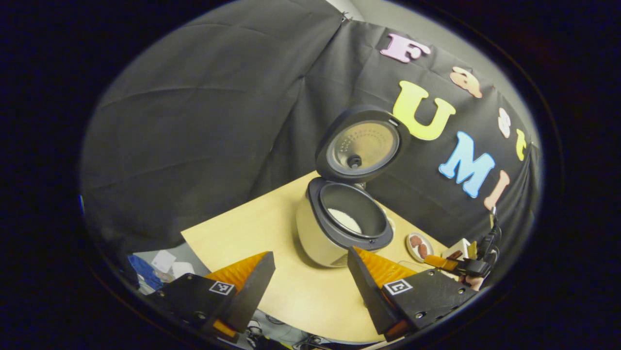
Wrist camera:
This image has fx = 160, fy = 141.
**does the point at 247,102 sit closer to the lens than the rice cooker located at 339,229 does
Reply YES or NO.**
NO

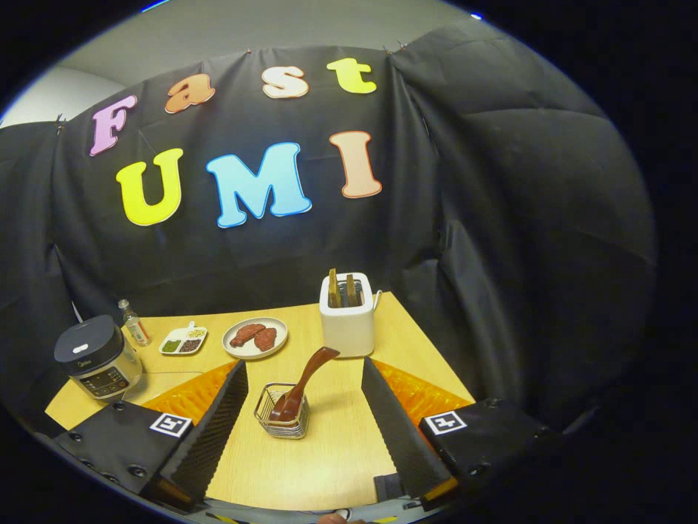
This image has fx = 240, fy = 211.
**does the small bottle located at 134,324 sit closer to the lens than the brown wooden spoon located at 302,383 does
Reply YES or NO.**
NO

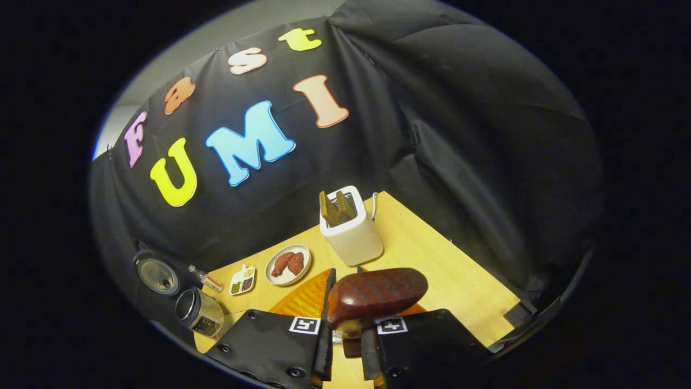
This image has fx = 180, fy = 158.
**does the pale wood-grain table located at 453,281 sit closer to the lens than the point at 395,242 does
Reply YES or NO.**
YES

